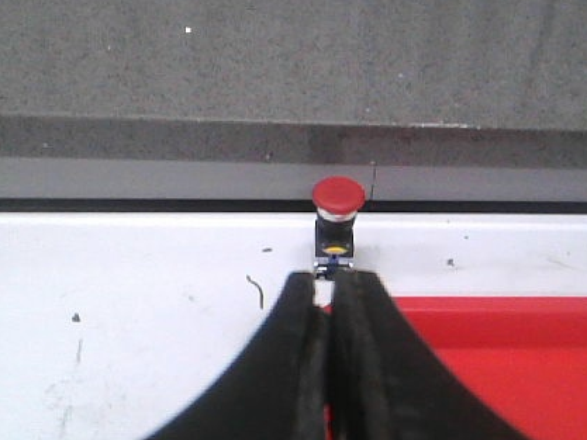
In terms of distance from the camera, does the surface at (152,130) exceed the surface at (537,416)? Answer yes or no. yes
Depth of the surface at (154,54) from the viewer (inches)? Roughly 23.6 inches.
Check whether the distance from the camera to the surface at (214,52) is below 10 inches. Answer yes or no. no
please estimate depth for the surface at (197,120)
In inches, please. Approximately 20.7 inches.
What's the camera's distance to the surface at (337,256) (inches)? It's about 20.3 inches away.
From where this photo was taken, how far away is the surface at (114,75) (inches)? Close to 22.4 inches.
